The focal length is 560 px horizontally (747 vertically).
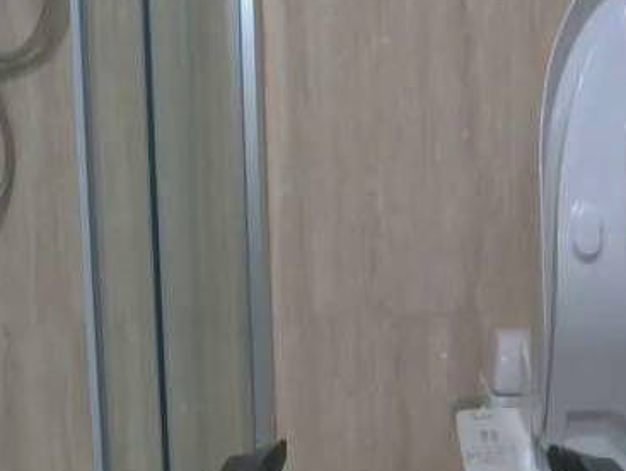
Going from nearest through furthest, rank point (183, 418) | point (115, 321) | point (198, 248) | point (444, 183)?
point (115, 321) < point (183, 418) < point (198, 248) < point (444, 183)

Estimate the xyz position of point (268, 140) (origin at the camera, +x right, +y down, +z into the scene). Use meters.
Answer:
(-0.074, -0.122, 1.005)

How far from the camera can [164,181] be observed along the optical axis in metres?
0.633

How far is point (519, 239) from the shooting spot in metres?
0.933

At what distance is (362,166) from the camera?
0.982 metres

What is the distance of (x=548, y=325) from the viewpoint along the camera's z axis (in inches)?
22.73

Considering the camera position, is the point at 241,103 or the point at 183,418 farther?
the point at 241,103

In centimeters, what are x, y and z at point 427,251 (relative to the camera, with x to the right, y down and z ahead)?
(20.1, 2.2, 96.0)

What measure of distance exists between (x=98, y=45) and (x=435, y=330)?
61.5 cm

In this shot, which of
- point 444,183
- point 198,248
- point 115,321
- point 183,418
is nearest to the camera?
point 115,321

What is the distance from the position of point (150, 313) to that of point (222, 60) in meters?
0.456

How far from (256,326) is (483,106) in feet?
1.585

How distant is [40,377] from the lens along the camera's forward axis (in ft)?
3.391

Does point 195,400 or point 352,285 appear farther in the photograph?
point 352,285

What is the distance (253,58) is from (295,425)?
1.561ft

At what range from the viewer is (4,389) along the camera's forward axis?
1041mm

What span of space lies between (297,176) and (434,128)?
0.247 m

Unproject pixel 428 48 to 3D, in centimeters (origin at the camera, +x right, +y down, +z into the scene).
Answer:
(20.4, -24.4, 97.1)

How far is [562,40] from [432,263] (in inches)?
15.03

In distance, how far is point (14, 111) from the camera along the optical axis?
3.428 ft

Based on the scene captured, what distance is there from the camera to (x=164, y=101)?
656mm

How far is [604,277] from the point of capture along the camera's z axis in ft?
1.839

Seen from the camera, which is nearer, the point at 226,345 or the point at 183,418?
the point at 183,418
